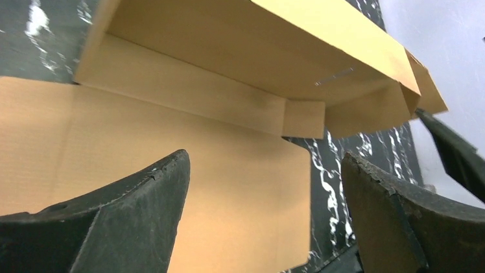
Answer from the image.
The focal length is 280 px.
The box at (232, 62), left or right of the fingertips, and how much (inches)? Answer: Looks like 1.4 in to the left.
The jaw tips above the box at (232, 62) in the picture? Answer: No.
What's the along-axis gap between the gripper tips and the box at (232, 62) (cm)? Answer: I'd say 15.5 cm.
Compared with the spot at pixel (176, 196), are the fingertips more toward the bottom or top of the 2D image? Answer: The fingertips are nearer the top of the 2D image than the spot at pixel (176, 196).
